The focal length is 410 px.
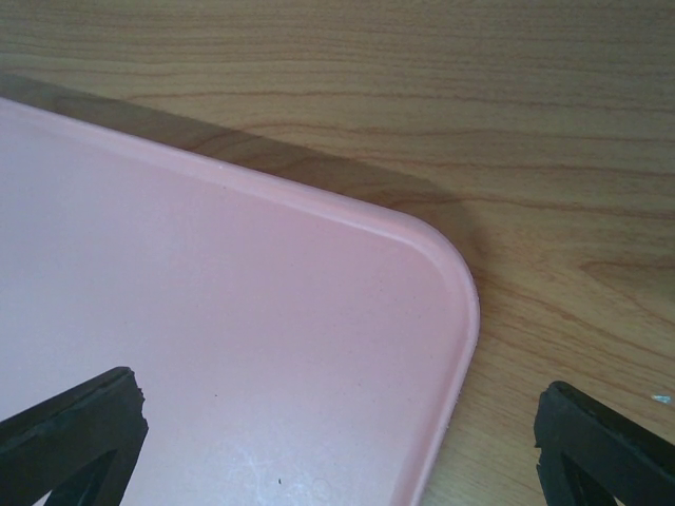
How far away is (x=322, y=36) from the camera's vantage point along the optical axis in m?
0.162

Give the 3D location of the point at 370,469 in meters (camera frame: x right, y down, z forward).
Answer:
(0.012, 0.081, 0.153)

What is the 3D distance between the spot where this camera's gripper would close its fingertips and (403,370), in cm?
5.9

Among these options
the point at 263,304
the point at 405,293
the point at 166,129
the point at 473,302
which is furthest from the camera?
the point at 166,129

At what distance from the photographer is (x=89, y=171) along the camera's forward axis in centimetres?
20.4

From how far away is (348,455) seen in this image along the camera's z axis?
0.513ft

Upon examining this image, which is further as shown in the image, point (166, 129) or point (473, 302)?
point (166, 129)

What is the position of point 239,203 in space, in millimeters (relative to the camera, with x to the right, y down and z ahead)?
(-41, -20, 174)

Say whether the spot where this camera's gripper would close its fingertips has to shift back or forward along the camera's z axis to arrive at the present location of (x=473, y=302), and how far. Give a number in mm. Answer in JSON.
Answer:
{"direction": "forward", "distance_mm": 33}

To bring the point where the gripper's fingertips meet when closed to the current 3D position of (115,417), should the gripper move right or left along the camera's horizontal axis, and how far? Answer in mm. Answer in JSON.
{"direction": "left", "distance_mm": 45}

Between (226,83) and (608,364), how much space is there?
0.586 ft

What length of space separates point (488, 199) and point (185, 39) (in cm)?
15.2

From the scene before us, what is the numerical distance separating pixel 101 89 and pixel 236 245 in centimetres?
11.3

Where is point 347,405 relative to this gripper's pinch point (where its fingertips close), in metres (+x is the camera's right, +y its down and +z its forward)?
(0.003, 0.024, 0.061)

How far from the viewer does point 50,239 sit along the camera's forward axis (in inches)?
8.43

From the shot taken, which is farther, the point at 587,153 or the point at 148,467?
the point at 148,467

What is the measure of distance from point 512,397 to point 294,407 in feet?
0.267

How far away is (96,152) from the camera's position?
203 mm

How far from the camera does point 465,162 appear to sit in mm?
143

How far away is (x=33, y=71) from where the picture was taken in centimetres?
22.3

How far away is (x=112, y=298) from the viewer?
0.199 meters

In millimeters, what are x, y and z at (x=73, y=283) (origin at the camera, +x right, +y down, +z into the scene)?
(-135, 16, 208)

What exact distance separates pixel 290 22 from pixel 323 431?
16.4cm

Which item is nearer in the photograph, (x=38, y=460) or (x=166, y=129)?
(x=38, y=460)

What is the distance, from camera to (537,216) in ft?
0.442

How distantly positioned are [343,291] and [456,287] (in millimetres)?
42

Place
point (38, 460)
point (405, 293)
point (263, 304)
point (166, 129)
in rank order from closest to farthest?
point (38, 460)
point (405, 293)
point (263, 304)
point (166, 129)
